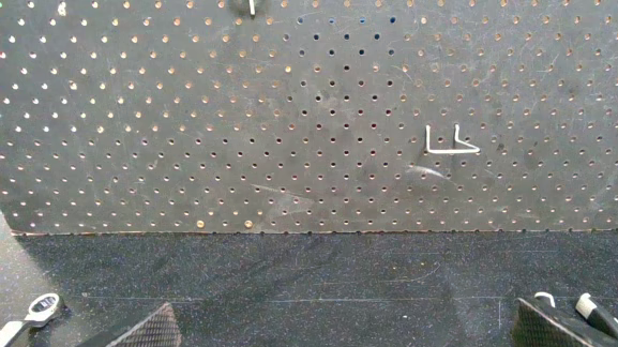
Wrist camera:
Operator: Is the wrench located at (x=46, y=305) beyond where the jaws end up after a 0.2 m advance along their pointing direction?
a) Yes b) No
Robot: b
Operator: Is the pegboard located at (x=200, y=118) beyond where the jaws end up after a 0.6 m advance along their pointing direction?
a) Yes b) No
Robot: b
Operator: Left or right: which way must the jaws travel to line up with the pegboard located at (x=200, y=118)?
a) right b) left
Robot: b
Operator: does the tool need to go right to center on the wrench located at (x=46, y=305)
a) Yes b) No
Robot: b
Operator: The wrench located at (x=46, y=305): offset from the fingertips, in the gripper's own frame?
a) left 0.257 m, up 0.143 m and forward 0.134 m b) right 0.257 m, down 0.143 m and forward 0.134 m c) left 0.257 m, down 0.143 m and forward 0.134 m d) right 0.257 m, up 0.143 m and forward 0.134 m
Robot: c
